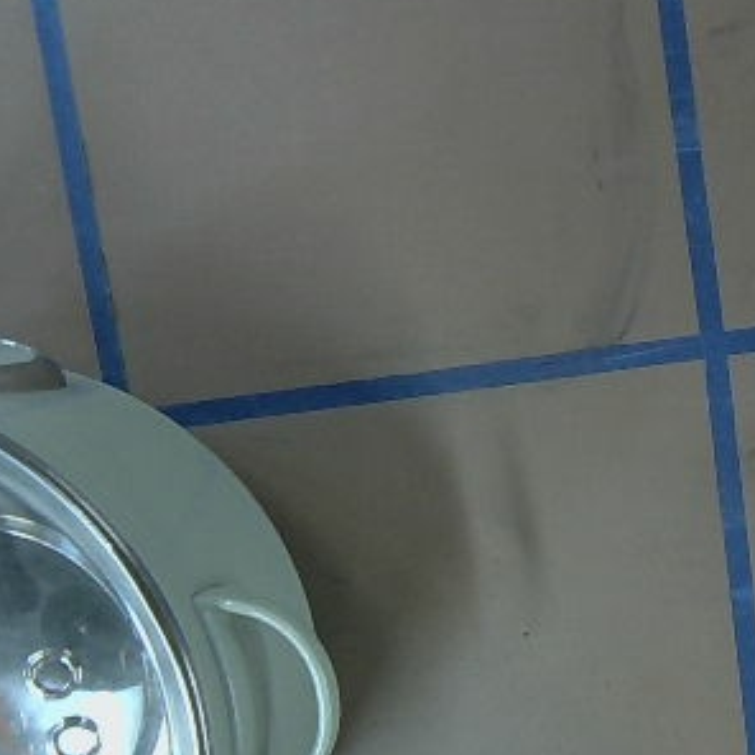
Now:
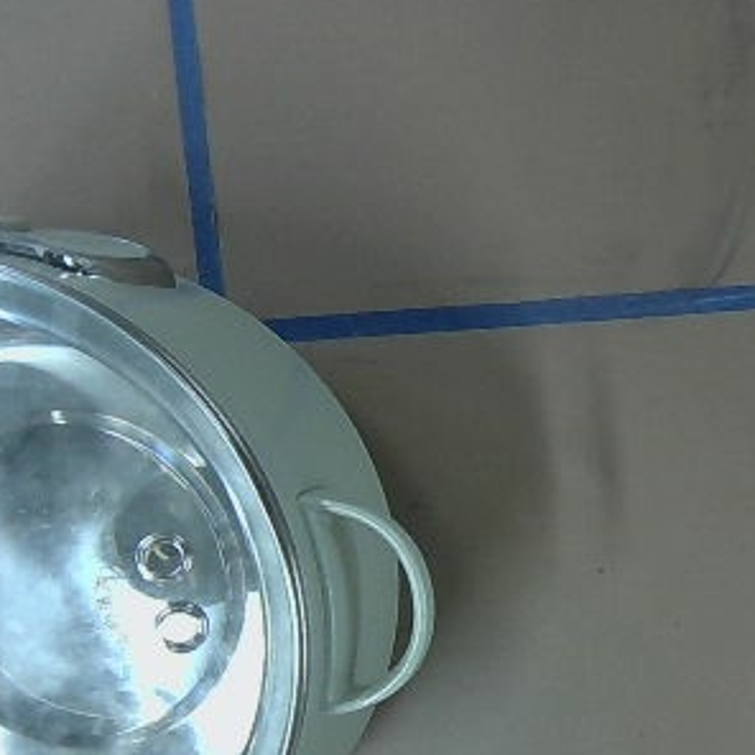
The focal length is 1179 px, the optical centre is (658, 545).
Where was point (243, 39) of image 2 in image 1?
[129, 128]
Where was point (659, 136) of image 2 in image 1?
[552, 198]
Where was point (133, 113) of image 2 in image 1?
[25, 208]
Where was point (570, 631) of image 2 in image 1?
[499, 696]
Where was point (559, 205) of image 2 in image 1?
[457, 273]
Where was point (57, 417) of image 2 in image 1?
out of view
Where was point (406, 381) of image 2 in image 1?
[317, 457]
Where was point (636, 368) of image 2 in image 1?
[546, 430]
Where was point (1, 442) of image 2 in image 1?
out of view
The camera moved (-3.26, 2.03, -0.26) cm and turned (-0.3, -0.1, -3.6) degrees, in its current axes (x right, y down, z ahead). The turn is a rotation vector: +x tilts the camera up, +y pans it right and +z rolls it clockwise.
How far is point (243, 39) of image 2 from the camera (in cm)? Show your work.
Same point in image 1: (129, 128)
Lens distortion: small
With the camera's turn undone = (129, 128) rotated by (0.3, 0.1, 3.6) degrees = (158, 89)
Parallax in x = 158 - 243 = -85 px
Pixels from centre = 158 - 658 = -500 px
Depth = (focal length * move right - pixels from centre * move ahead) / parallax = (1179 * (-3.26) - (-500) * (-0.26)) / (-85) = (-3843.54 - 130) / (-85) = -3973.54 / (-85) = 46.7 cm
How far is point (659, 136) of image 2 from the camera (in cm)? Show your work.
Same point in image 1: (552, 198)
Lens distortion: small
With the camera's turn undone = (552, 198) rotated by (0.3, 0.1, 3.6) degrees = (576, 185)
Parallax in x = 576 - 659 = -83 px
Pixels from centre = 576 - 658 = -82 px
Depth = (focal length * move right - pixels from centre * move ahead) / parallax = (1179 * (-3.26) - (-82) * (-0.26)) / (-83) = (-3843.54 - 21.32) / (-83) = -3864.86 / (-83) = 46.6 cm
